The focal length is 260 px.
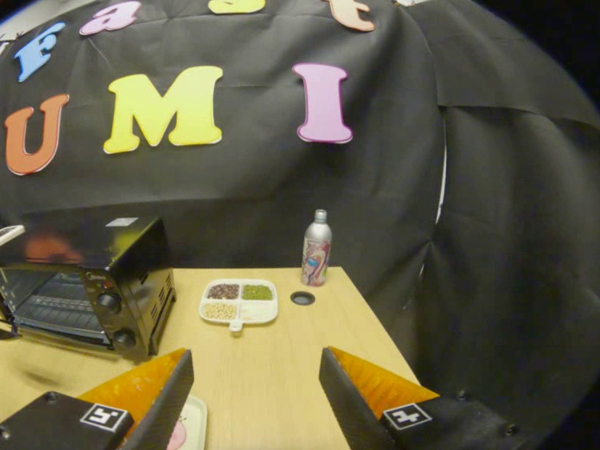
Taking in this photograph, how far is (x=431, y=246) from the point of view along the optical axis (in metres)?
0.833

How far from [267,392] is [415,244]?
2.449 ft

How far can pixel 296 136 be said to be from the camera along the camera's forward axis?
0.670 meters

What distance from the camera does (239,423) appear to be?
0.224 metres

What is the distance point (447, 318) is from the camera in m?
0.700

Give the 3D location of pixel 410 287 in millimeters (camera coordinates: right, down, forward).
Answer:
(438, 256, 909)

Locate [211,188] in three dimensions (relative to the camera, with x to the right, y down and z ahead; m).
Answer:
(-0.233, -0.117, 0.657)

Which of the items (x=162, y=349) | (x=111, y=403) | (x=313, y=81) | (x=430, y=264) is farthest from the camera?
(x=430, y=264)

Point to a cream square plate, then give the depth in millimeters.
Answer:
(192, 441), 176 millimeters

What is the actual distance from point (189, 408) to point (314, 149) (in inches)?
27.84

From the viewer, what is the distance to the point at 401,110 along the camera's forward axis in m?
0.712

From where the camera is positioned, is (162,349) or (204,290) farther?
(204,290)

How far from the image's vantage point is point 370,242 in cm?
81.0

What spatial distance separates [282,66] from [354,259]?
0.708 meters

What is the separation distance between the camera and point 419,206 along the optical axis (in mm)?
808

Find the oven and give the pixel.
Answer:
(83, 285)

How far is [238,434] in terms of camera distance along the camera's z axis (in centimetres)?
20.6

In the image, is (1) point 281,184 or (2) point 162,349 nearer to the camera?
(2) point 162,349

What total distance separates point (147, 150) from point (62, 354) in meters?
0.598
